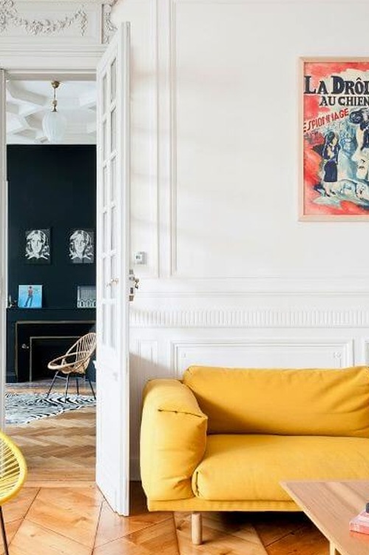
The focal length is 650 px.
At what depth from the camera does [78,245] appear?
7859 mm

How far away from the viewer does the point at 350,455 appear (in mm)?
2918

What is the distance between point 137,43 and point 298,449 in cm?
240

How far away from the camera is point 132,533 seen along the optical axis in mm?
2979

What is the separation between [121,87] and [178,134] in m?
0.65

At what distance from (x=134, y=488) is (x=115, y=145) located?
187 centimetres

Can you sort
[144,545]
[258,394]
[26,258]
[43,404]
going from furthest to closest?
[26,258], [43,404], [258,394], [144,545]

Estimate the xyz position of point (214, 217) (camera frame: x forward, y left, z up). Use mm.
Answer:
(3756, -173, 344)

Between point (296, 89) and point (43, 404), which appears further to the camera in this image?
point (43, 404)

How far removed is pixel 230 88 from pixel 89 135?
423 cm

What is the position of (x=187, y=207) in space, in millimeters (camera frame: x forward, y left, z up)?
(3749, -16, 404)

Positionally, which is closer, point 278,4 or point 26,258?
point 278,4

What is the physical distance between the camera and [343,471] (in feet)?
9.28

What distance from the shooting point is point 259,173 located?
12.4 ft

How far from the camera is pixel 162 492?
9.24 ft

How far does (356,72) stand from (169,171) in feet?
4.03

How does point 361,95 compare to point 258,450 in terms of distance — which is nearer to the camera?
point 258,450

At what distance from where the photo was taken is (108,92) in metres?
3.51

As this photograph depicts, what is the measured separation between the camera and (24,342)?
7686mm

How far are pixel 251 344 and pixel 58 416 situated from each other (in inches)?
97.4

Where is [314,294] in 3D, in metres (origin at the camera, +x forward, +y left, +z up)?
(3.77, -0.74, -0.09)

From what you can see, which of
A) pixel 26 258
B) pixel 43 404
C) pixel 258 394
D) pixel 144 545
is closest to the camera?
pixel 144 545

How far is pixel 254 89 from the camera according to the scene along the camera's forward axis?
149 inches
